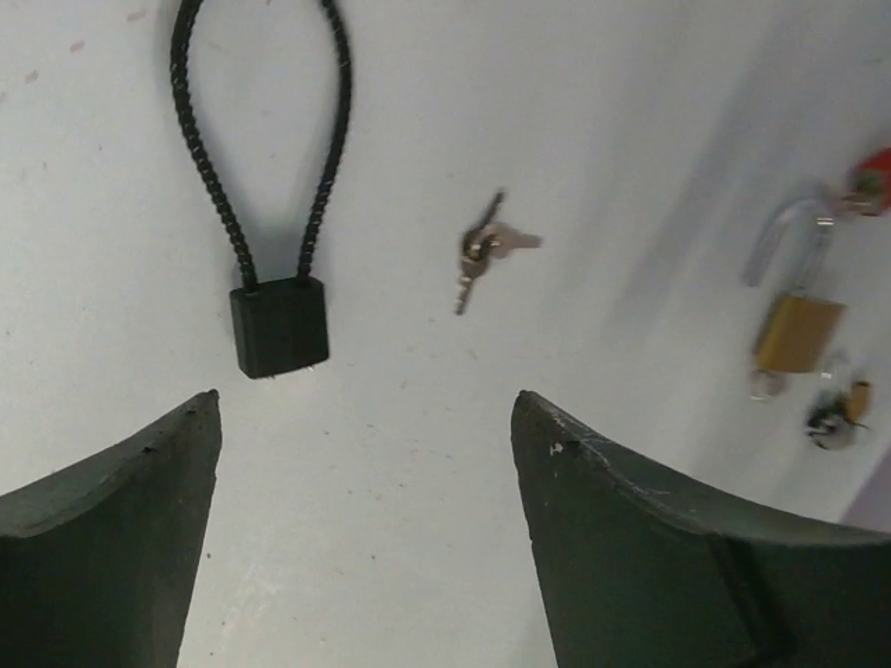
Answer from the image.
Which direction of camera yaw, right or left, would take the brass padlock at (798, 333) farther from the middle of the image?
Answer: left
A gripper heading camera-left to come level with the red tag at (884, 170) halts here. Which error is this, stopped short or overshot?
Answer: overshot
